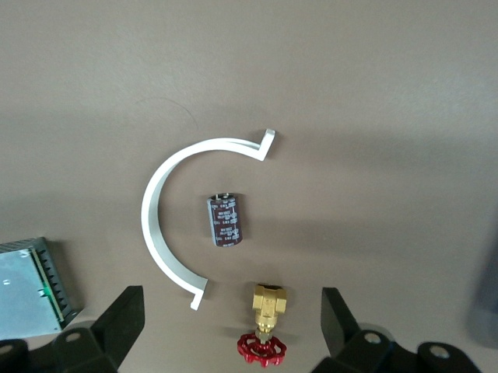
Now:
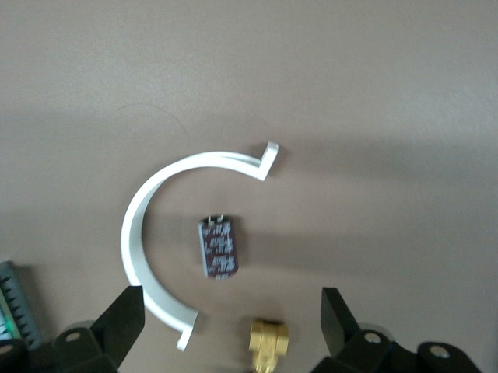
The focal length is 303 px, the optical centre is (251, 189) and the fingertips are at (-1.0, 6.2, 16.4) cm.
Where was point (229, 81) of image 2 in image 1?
[232, 77]
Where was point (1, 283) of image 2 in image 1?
[39, 254]
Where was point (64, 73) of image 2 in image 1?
[90, 72]
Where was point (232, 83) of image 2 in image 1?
[234, 78]
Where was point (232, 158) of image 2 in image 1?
[235, 142]
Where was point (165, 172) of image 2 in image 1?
[178, 156]
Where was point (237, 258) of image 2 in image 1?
[241, 230]
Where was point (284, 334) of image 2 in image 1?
[282, 296]
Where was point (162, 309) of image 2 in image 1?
[177, 276]
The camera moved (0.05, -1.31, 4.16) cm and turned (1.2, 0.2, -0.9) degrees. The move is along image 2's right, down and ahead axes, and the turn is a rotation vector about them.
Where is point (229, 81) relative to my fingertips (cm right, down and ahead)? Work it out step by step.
Same point in image 1: (232, 77)
Lens distortion: small
With the camera's turn undone = (232, 77) rotated by (-1.2, -0.2, 0.9) degrees = (233, 84)
Shift in x = 233 - 229 = 4 px, too small to triangulate
Depth: about 24.1 cm
Right of the camera = (x - centre x) * depth / focal length = (229 - 251) * 24.1 / 303 = -1.7 cm
Down from the camera = (y - centre y) * depth / focal length = (81 - 189) * 24.1 / 303 = -8.6 cm
Offset = (right, down, depth) - fingertips = (-1.7, -8.6, 24.1) - (-1.0, 6.2, 16.4) = (-0.7, -14.8, 7.7) cm
Between the fingers? no
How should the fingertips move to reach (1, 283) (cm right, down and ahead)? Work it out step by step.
Same point in image 1: (39, 254)
Lens distortion: small
With the camera's turn undone = (39, 254) rotated by (-1.2, -0.2, 0.9) degrees = (35, 257)
Shift in x = 35 - 1 = 34 px
Pixels from centre = 35 - 251 = -216 px
Depth = (focal length * move right - pixels from centre * move ahead) / shift = (303 * 0.05 - (-216) * 4.16) / 34 = (15.15 - (-898.56)) / 34 = 913.71 / 34 = 26.9 cm
Right of the camera: about -22.5 cm
Down from the camera: about 8.4 cm
Offset = (right, down, depth) - fingertips = (-22.5, 8.4, 26.9) - (-1.0, 6.2, 16.4) = (-21.5, 2.2, 10.5) cm
Between the fingers? no
